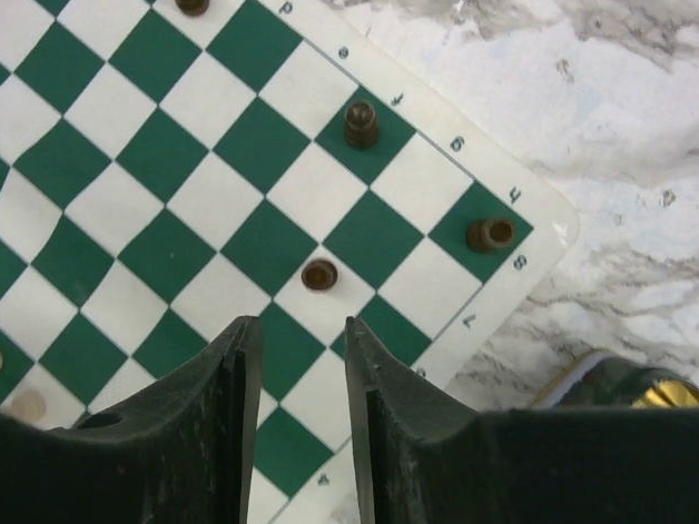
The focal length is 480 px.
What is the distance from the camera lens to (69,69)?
0.24m

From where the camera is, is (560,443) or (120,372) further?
(120,372)

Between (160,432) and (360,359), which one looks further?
(360,359)

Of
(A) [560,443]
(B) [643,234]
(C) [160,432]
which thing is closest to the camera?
(A) [560,443]

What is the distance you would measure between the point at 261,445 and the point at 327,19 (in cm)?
21.9

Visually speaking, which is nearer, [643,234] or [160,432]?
[160,432]

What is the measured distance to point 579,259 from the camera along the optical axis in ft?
0.80

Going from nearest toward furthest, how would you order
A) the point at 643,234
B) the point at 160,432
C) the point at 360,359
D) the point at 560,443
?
the point at 560,443, the point at 160,432, the point at 360,359, the point at 643,234

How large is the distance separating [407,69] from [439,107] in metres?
0.03

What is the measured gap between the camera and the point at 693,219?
9.53 inches

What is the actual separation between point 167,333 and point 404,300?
0.12 meters

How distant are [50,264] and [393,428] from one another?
0.24 m

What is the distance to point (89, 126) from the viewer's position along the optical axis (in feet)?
0.80

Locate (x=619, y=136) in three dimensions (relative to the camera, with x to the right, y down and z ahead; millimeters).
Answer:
(131, -61, 243)

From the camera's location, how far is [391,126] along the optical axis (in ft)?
0.80

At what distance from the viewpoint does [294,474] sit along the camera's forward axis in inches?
9.55

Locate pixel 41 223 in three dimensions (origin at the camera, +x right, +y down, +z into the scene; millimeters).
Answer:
(-163, -21, 244)

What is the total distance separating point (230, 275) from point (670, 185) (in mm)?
220

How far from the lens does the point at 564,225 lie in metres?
0.24

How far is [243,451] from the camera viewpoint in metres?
0.11

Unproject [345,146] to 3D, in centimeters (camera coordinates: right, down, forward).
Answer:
(-0.2, -5.8, 24.3)

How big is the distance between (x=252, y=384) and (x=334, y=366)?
0.12 m

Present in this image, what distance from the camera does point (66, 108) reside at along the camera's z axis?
245mm
